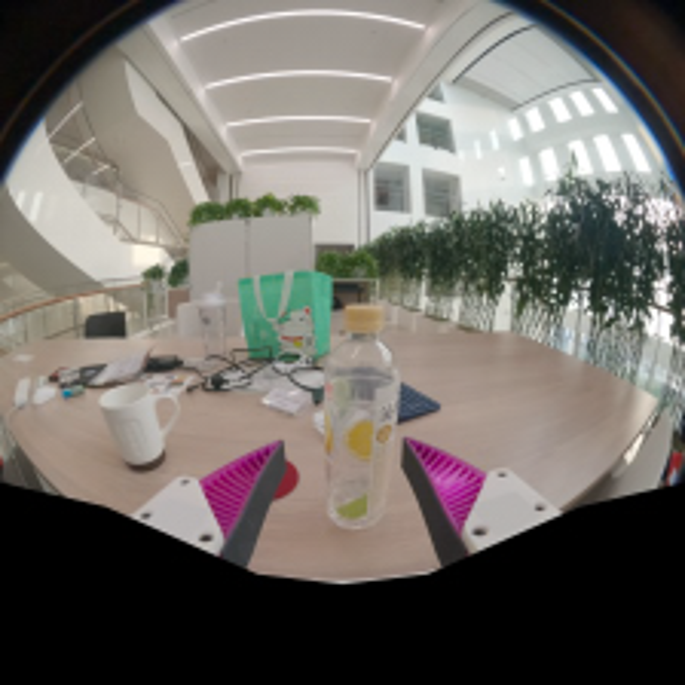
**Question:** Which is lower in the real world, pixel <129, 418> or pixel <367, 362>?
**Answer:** pixel <129, 418>

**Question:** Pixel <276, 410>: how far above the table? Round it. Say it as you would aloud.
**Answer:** zero centimetres

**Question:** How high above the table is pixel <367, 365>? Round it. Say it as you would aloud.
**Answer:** eighteen centimetres

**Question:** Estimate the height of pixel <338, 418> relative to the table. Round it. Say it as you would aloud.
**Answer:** fourteen centimetres

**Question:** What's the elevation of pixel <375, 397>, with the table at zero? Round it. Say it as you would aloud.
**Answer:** sixteen centimetres

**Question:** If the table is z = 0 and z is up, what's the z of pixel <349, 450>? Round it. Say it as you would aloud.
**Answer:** eleven centimetres

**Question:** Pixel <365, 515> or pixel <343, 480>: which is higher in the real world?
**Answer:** pixel <343, 480>

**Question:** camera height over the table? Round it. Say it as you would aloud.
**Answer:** twenty-four centimetres

